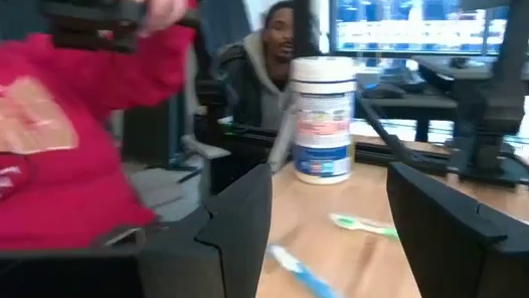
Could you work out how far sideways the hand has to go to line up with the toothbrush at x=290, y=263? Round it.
Left 3 cm
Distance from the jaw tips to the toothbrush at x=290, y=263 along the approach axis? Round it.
19 cm
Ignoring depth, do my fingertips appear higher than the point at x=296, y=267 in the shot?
Yes
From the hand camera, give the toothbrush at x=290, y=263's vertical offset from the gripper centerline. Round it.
Down 22 cm
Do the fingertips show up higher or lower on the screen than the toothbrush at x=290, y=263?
Higher
